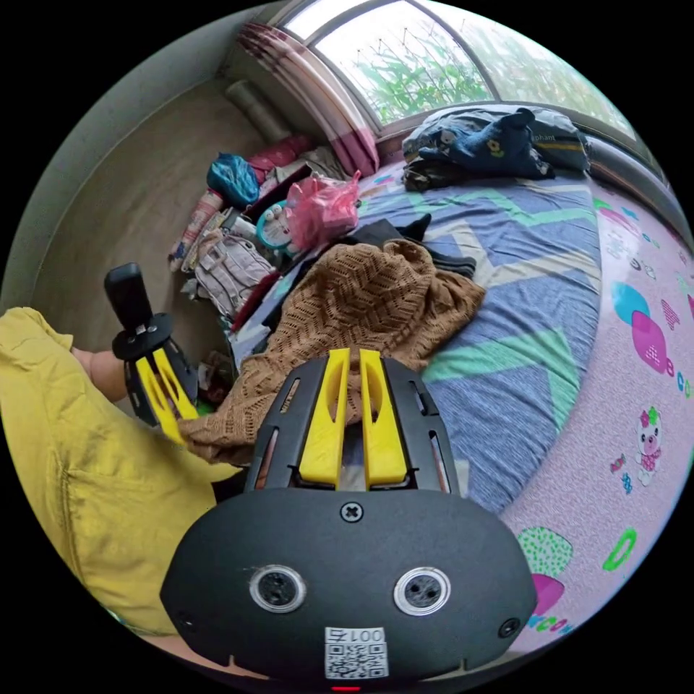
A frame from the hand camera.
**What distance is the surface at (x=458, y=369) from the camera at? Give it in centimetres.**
27.7 centimetres

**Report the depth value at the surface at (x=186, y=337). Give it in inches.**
69.6 inches

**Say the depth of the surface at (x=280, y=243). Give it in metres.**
0.916 metres

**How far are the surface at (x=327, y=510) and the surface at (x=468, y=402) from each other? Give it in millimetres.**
266 millimetres

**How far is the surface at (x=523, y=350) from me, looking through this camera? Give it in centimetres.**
23.2 centimetres

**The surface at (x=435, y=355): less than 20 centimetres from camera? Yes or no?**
no

